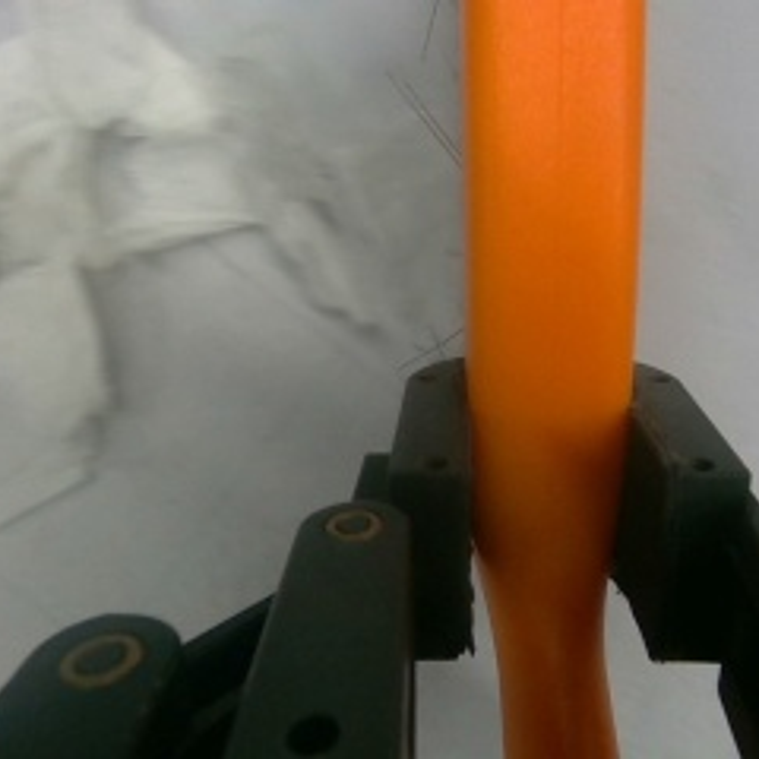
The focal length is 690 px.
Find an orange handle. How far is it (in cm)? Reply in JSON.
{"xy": [555, 64], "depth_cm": 7.9}
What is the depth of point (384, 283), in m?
0.162
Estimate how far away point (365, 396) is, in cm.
16.2
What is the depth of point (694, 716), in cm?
16.5
